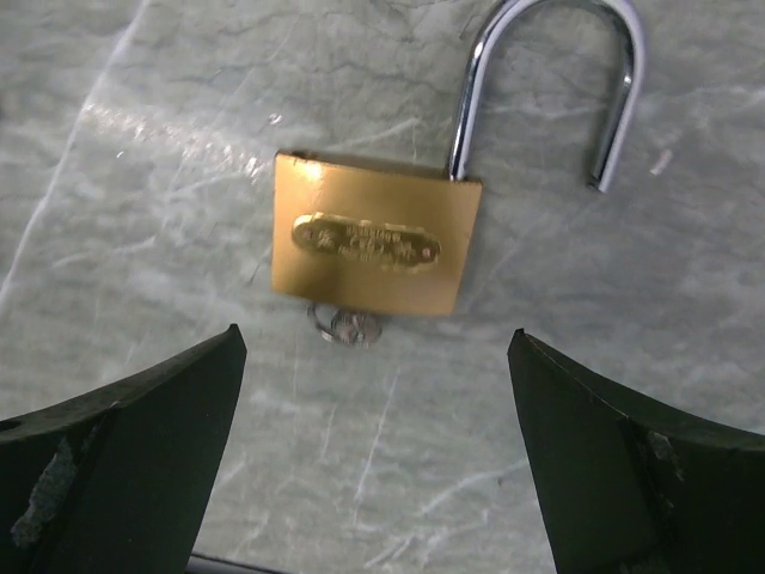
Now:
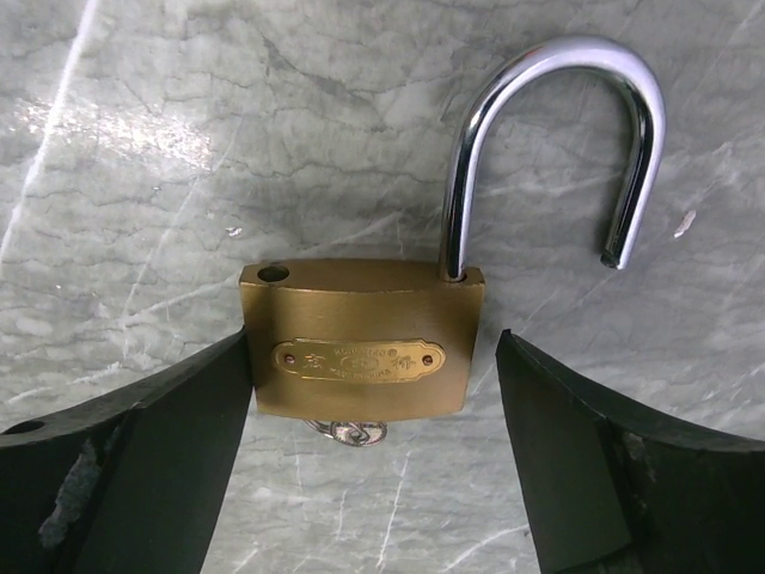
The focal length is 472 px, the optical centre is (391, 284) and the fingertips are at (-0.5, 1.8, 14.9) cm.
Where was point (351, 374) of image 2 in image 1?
[358, 256]
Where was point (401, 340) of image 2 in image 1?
[405, 226]
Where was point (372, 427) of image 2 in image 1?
[369, 326]
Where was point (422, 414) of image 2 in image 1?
[416, 313]
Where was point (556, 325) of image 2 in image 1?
[543, 250]
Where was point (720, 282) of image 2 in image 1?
[691, 225]
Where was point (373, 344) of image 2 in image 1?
[381, 227]
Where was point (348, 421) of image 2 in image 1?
[349, 313]
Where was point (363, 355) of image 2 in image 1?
[371, 237]
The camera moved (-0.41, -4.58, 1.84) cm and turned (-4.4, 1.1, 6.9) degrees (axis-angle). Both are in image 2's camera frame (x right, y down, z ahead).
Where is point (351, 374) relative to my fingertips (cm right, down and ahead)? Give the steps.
In image 1: (358, 256)
Lens distortion: small
Corrected for the turn = (358, 256) rotated by (4.4, -1.1, -6.9) degrees = (343, 224)
Parallax in y = 224 − 374 = -150 px
Pixels from centre = 224 − 284 = -60 px
Depth = (focal length × move down − pixels from centre × move ahead) / parallax = (472 × (-4.58) − (-60) × 1.84) / (-150) = (-2161.76 − (-110.4)) / (-150) = -2051.36 / (-150) = 13.7 cm
Right of the camera = (x − centre x) × depth / focal length = (351 − 391) × 13.7 / 472 = -1.2 cm
Down from the camera = (y − centre y) × depth / focal length = (374 − 284) × 13.7 / 472 = 2.6 cm
Offset = (right, down, depth) − fingertips = (-1.2, 2.6, 13.7) − (-0.5, 1.8, 14.9) = (-0.7, 0.8, -1.2) cm
Between the fingers? yes
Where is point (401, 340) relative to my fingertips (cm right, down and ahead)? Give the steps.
In image 1: (405, 226)
Lens distortion: small
Corrected for the turn = (405, 226) rotated by (4.4, -1.1, -6.9) degrees = (387, 188)
Parallax in y = 188 − 340 = -152 px
Pixels from centre = 188 − 284 = -96 px
Depth = (focal length × move down − pixels from centre × move ahead) / parallax = (472 × (-4.58) − (-96) × 1.84) / (-152) = (-2161.76 − (-176.64)) / (-152) = -1985.12 / (-152) = 13.1 cm
Right of the camera = (x − centre x) × depth / focal length = (401 − 391) × 13.1 / 472 = 0.3 cm
Down from the camera = (y − centre y) × depth / focal length = (340 − 284) × 13.1 / 472 = 1.6 cm
Offset = (right, down, depth) − fingertips = (0.3, 1.6, 13.1) − (-0.5, 1.8, 14.9) = (0.8, -0.2, -1.8) cm
Between the fingers? maybe
